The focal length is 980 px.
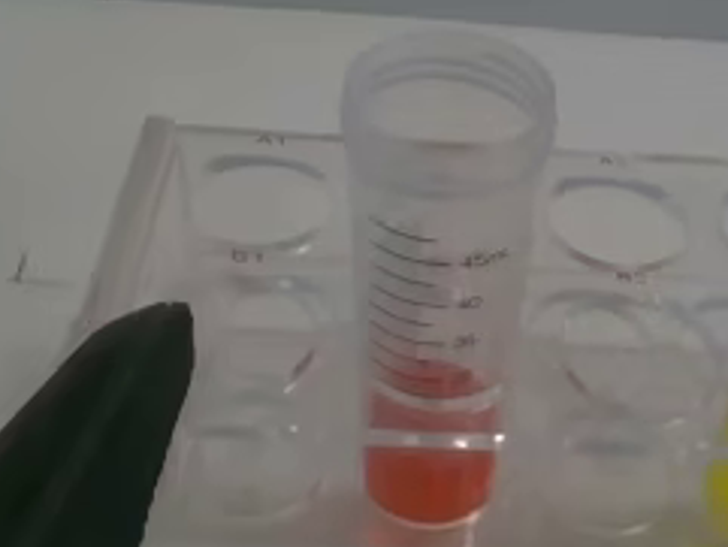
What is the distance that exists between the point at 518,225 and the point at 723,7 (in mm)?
281

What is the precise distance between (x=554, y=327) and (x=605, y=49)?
0.19 metres

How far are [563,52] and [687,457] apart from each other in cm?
21.5

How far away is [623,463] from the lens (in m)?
0.22

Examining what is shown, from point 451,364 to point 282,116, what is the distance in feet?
0.64

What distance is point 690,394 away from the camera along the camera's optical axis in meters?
0.21

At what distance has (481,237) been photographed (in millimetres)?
146

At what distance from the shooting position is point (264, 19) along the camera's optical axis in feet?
1.30

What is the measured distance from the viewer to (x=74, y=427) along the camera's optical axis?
0.10 m

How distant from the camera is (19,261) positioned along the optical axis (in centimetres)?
29.4

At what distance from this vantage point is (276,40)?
385mm

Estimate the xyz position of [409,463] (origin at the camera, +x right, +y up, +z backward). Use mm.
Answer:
(9, -38, -193)

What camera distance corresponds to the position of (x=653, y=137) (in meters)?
0.35

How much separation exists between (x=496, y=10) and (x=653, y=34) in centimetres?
6.4

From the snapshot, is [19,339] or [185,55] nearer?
[19,339]

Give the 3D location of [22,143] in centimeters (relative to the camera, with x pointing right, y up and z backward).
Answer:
(-10.8, 4.0, -33.5)

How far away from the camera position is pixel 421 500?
200mm

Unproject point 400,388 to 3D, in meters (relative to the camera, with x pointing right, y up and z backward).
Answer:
(0.007, -0.021, -0.177)
